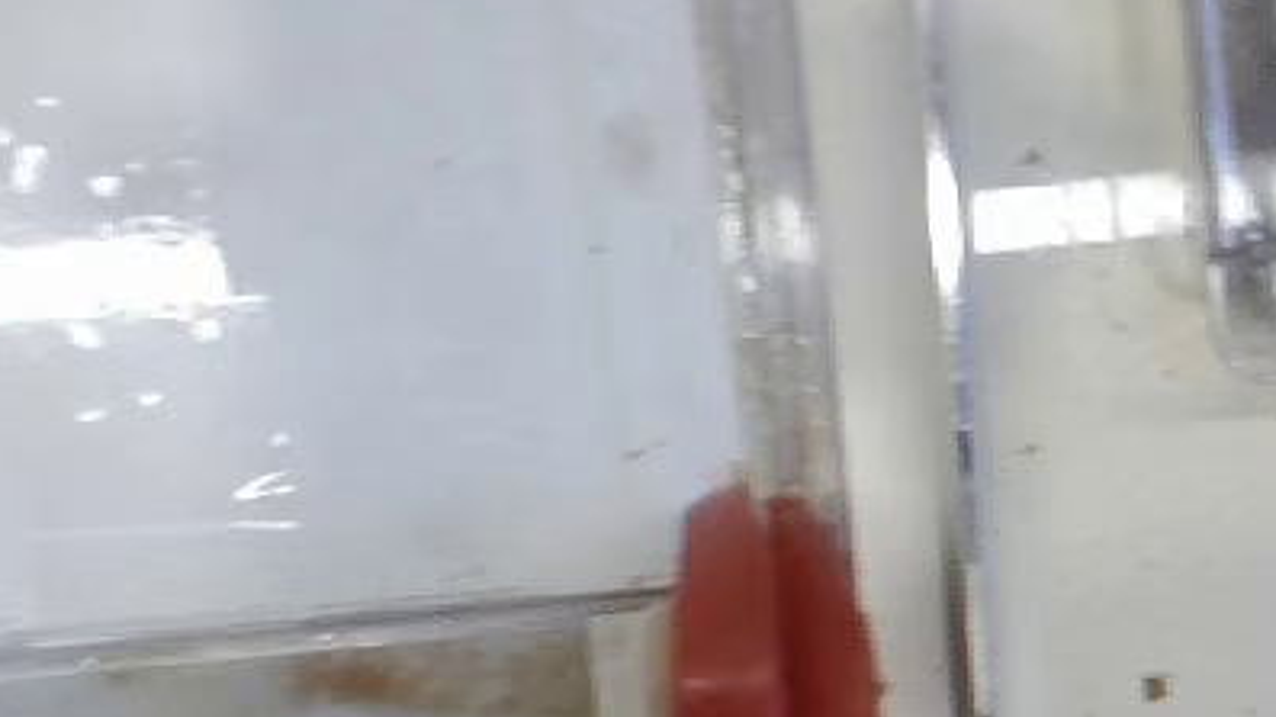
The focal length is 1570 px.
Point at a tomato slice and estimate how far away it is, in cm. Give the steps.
Location: (827, 644)
Endpoints: (790, 705), (879, 694)
Span in the image = √((879 - 790)² + (705 - 694)²) = 90 px
Actual span ≈ 1.3 cm
Distance = focal length × actual span / span in the image = 1570 × 1.3 / 90 = 22.7 cm
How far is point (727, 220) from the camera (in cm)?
28.3
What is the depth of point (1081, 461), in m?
0.292
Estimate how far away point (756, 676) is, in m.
0.220
